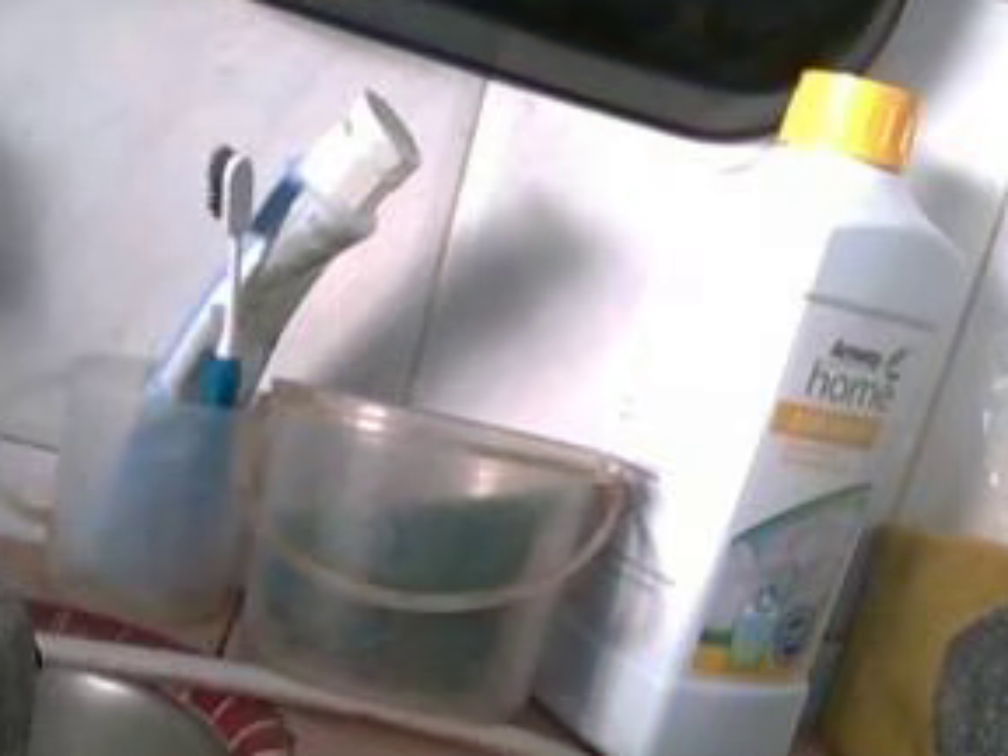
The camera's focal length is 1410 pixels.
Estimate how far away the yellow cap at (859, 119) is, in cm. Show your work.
Real size ≈ 3.7 cm
Endpoints: (792, 103), (910, 132)
Size in pixels = √((910 − 792)² + (132 − 103)²) = 122 px
Distance from the camera = focal length × real size / size in pixels = 1410 × 3.7 / 122 = 42.8 cm
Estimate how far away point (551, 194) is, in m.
0.514
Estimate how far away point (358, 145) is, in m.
0.428
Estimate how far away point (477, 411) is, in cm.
53.6
